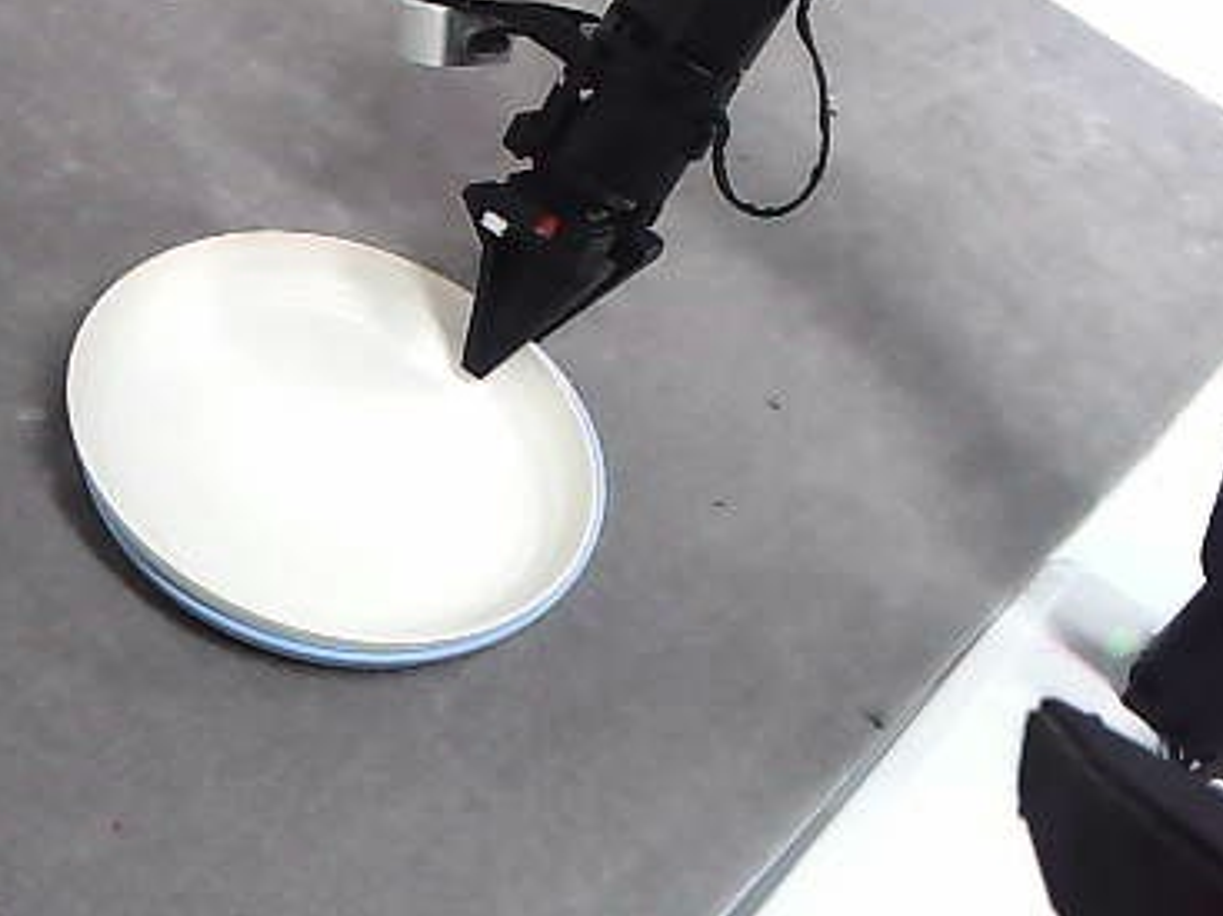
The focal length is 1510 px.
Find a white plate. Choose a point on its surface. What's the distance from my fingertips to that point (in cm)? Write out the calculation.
Where the fingertips would meet: pixel (480, 751), depth ≈ 12.3 cm
White plate: pixel (344, 501), depth ≈ 56.5 cm
Forward = object depth − fingertip depth = 56.5 − 12.3 = 44.2 cm
Right of the fingertips ≈ -4.7 cm
Down from the fingertips ≈ 1.3 cm
Straight-line distance = √(forward² + right² + down²) = √(44.2² + (-4.7)² + 1.3²) = 44.5 cm
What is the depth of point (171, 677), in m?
0.51
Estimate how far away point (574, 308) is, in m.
0.60
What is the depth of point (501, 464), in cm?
59.6
